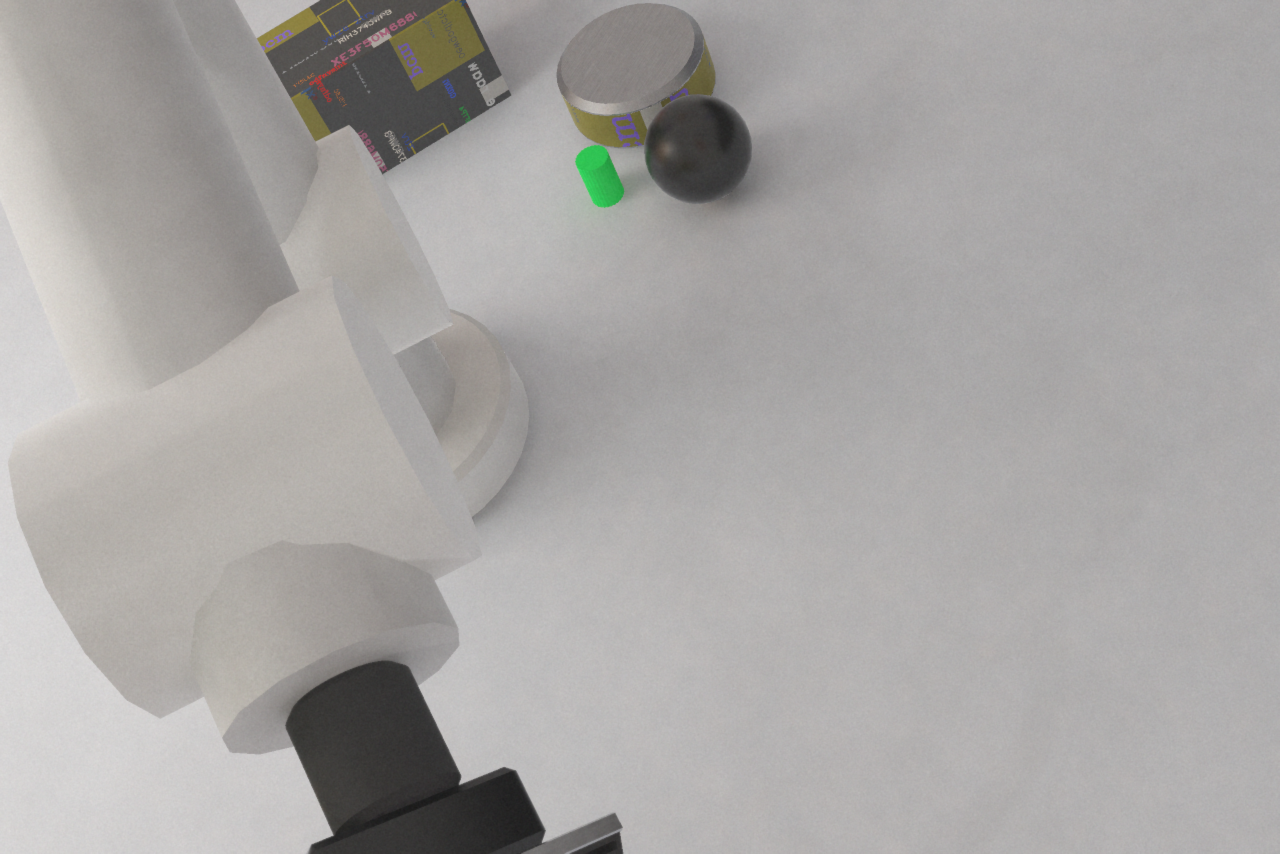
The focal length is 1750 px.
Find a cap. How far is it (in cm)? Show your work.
Location: (599, 176)
Edge pixels: (587, 148), (613, 204)
Size in pixels = √((613 − 587)² + (204 − 148)²) = 62 px
Real size ≈ 3.4 cm
Depth = focal length × real size / size in pixels = 1750 × 3.4 / 62 = 96.0 cm
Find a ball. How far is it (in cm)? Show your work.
Location: (698, 149)
Edge pixels: (698, 94), (698, 203)
Size in pixels = 203 − 94 = 109 px
Real size ≈ 5.5 cm
Depth = focal length × real size / size in pixels = 1750 × 5.5 / 109 = 88.3 cm
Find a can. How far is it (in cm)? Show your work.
Location: (632, 71)
Edge pixels: (572, 116), (698, 24)
Size in pixels = √((698 − 572)² + (116 − 24)²) = 156 px
Real size ≈ 8.6 cm
Depth = focal length × real size / size in pixels = 1750 × 8.6 / 156 = 96.5 cm
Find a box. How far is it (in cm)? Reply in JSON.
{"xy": [386, 71], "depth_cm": 97.0}
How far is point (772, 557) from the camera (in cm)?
79.4
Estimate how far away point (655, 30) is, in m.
0.966
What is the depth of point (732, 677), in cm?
76.5
